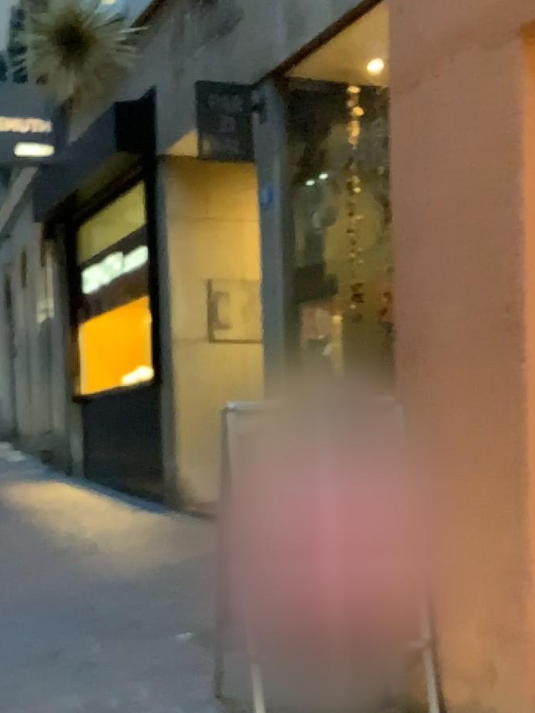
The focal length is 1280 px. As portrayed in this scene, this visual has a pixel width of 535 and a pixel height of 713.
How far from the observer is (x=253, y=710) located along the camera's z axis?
13.5ft

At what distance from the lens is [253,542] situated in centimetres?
428

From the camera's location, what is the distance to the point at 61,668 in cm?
490

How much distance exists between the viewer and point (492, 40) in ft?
13.1

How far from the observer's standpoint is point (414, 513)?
4282 mm

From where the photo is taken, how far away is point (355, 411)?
4428 mm

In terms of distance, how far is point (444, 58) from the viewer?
4.21 metres

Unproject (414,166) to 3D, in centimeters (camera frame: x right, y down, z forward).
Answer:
(49, -63, 437)

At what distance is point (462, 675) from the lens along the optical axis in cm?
405

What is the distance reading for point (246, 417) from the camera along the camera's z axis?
4392 millimetres
